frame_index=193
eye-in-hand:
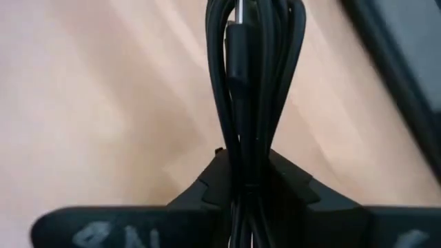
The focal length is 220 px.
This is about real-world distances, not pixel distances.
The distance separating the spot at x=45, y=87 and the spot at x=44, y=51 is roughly 32 millimeters.
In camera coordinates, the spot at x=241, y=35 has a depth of 80 millimeters.
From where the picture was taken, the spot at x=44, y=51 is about 196 millimeters away.
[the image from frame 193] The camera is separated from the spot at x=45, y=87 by 197 millimeters.
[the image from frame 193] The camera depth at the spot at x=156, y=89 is 212 millimeters.
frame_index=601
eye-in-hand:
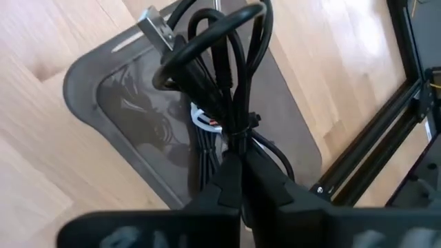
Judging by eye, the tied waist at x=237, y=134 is 104 millimeters from the camera.
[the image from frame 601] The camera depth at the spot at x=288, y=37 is 288 millimeters.
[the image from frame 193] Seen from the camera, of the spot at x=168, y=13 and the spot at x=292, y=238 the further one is the spot at x=168, y=13.
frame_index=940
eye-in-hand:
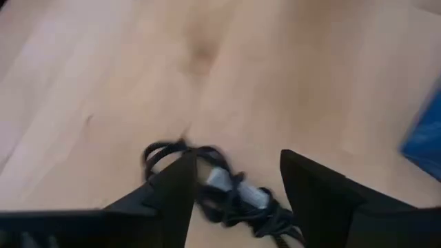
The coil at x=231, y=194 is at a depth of 177 millimeters.
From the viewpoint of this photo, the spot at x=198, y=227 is 179 millimeters away.
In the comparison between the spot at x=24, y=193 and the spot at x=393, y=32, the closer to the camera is the spot at x=24, y=193.
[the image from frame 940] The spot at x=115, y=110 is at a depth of 198 millimeters.
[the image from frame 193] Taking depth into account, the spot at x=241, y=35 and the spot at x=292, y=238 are 69 millimeters apart.
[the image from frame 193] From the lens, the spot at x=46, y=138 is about 199 millimeters away.
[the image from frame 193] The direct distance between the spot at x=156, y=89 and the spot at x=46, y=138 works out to 107 millimeters.
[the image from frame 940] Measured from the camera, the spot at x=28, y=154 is 189 millimeters away.
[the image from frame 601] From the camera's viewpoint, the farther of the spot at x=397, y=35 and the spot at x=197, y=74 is the spot at x=397, y=35.
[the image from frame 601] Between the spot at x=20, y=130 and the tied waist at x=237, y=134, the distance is 183 millimeters.
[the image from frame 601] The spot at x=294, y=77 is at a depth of 298 millimeters.
